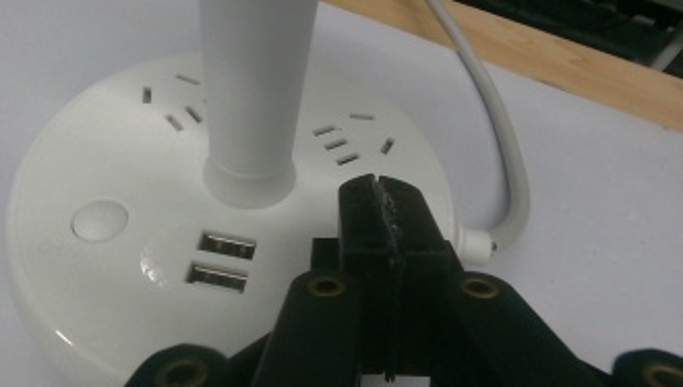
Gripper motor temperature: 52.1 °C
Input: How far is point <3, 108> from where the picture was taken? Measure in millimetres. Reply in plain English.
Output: Roughly 155 millimeters from the viewpoint.
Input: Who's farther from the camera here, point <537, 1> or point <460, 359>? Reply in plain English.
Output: Point <537, 1> is deeper.
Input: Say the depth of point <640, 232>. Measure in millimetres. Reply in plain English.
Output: Somewhere near 177 millimeters.
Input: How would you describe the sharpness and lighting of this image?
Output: Slightly soft and grainy, with dim, even lighting
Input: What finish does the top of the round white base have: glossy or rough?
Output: Smooth and glossy
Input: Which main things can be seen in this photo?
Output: Round white power strip base with a post, grey-white cable, black gripper, pale tabletop, wooden edge
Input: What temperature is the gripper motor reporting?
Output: The gripper motor is reporting 52.1 °C.
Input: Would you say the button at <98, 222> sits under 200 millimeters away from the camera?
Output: Yep.
